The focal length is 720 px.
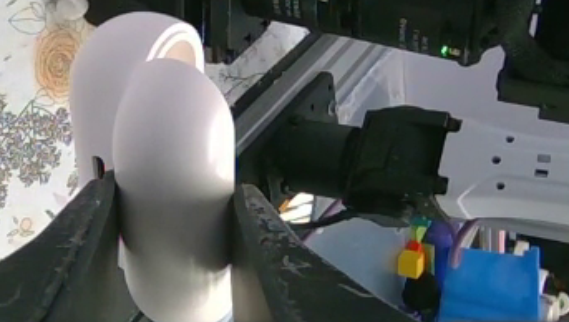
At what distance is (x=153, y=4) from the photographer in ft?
1.169

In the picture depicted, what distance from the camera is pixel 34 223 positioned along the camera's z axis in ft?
1.252

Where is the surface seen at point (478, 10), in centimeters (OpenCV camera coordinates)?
(7.6, -6.0, 29.3)

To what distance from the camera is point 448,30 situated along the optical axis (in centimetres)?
30.5

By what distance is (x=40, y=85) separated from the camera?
0.372 meters

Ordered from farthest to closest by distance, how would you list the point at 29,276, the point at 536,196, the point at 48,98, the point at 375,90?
1. the point at 375,90
2. the point at 536,196
3. the point at 48,98
4. the point at 29,276

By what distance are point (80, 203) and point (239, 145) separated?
0.439m

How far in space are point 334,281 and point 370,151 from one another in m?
0.468

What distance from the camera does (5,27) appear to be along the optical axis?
1.129 ft

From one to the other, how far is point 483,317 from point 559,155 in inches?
19.41

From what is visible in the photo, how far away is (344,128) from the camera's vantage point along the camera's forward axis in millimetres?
598

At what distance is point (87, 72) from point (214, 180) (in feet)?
0.120

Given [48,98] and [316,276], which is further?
[48,98]

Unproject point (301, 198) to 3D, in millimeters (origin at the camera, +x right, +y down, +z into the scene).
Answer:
(13, 33, 678)

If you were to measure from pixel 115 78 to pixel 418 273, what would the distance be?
87.3cm

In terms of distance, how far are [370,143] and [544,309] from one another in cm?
51.3

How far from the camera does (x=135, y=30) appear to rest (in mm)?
140

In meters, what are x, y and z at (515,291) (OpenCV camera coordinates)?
(0.281, 0.159, 0.949)

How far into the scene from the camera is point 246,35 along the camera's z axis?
1.160 ft

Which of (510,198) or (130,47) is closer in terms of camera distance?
(130,47)

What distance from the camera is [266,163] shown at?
59.3cm

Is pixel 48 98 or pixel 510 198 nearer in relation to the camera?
pixel 48 98

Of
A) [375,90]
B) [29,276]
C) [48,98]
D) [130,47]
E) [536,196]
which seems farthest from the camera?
[375,90]
